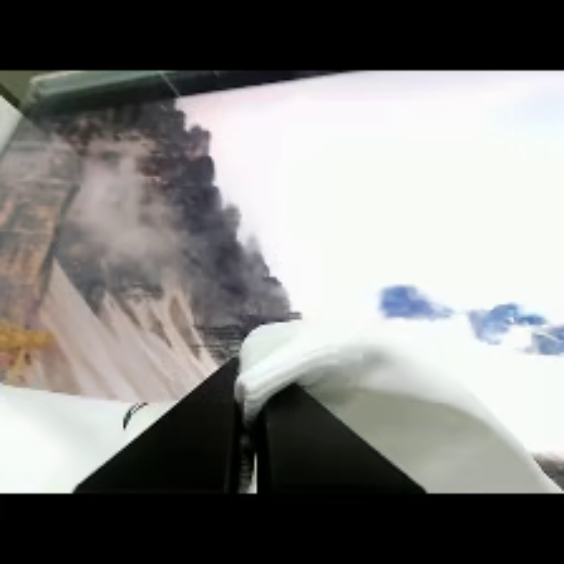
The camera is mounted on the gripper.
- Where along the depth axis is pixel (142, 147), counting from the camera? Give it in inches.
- ~39.3 inches
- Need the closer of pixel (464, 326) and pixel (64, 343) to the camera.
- pixel (464, 326)
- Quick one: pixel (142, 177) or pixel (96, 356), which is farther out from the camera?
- pixel (142, 177)
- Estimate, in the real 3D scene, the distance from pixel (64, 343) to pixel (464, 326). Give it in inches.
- ~22.1 inches
